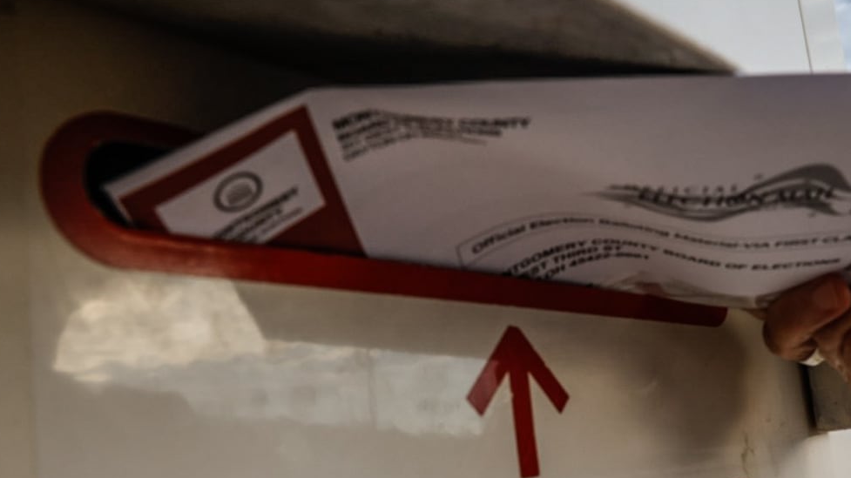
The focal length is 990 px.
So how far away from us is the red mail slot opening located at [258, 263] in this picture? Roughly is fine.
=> The camera is 12 inches from the red mail slot opening located at [258, 263].
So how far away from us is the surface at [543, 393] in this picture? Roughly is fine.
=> The camera is 15 inches from the surface at [543, 393].
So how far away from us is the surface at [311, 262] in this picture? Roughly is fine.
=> The camera is 12 inches from the surface at [311, 262].
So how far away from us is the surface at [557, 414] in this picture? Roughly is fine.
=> The camera is 15 inches from the surface at [557, 414].
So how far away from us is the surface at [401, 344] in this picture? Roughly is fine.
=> The camera is 13 inches from the surface at [401, 344].
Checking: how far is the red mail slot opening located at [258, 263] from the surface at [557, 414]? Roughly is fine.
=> About 5 inches apart.
